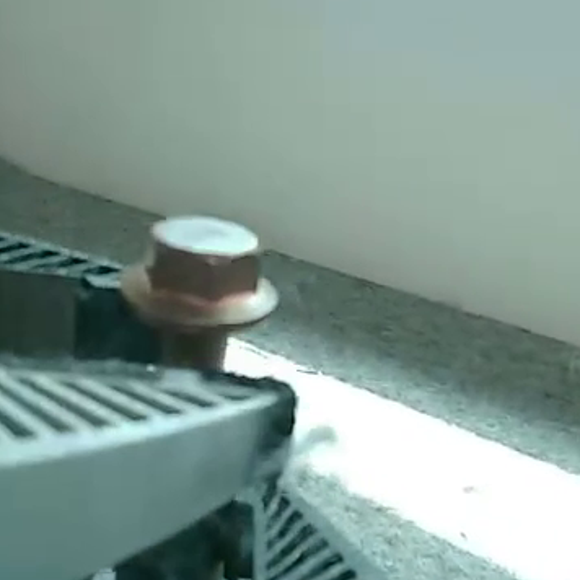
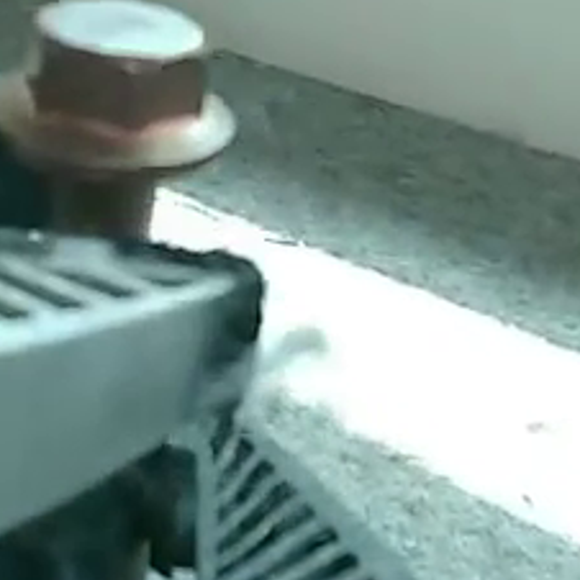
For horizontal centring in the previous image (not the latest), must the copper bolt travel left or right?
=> right
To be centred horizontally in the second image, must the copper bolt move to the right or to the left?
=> right
